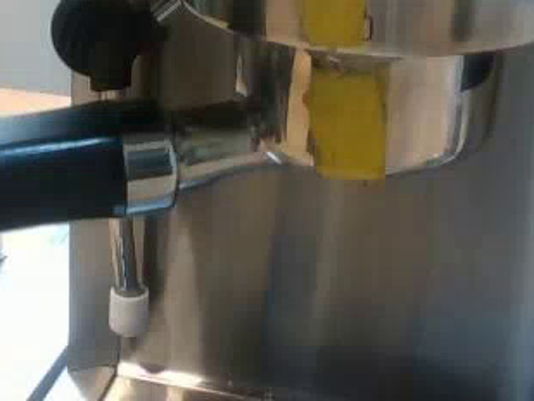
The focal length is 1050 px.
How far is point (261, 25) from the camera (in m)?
0.203
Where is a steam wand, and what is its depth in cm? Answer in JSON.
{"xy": [125, 267], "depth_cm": 33.9}
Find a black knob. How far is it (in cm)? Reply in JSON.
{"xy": [99, 33], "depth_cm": 30.1}
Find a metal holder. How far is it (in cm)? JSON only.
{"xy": [375, 120], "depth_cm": 22.4}
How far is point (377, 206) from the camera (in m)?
0.311
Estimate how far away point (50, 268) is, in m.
0.440
